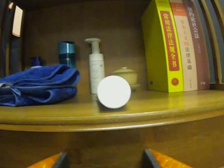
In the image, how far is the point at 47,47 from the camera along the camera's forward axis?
1.988 feet

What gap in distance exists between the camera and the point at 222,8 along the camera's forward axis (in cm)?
80.5

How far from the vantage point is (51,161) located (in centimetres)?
11.8

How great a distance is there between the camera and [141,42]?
613mm

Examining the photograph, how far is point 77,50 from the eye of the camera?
1.994 ft

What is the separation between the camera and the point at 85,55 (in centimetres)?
60.8

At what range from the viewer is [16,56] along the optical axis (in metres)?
0.56
